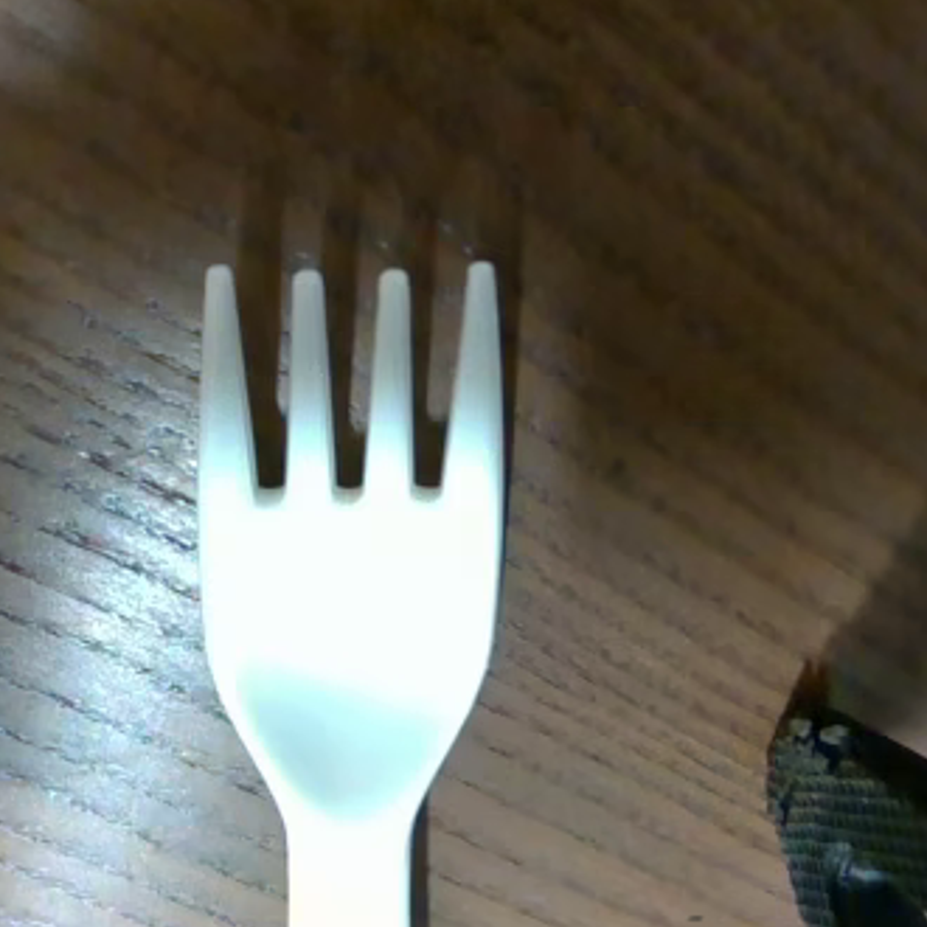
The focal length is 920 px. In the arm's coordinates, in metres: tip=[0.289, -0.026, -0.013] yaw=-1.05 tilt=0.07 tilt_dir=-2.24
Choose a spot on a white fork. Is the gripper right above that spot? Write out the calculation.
White fork: at (346, 571)
Spot straight below the gripper: (325, 757)
Gap right in the image ≈ 0.001 m
Gap up in the image ≈ 0.027 m
Image right, in the arm's axes = (cos(yaw), sin(yaw)) = (cos(-1.05), sin(-1.05)) = (0.498, -0.867)
Image up, in the arm's axes = (-sin(yaw), cos(yaw)) = (0.867, 0.498)
Move = gap right × image right + gap up × image up = 0.001 × (0.498, -0.867) + 0.027 × (0.867, 0.498) = (0.024, 0.013) m
Target = tip + move = (0.289, -0.026) + (0.024, 0.013) = (0.313, -0.013) m
Length of the move = √(0.024² + 0.013²) = 0.027 m
Lined up (within 0.02 m)? 0.027 ≥ 0.02, so no
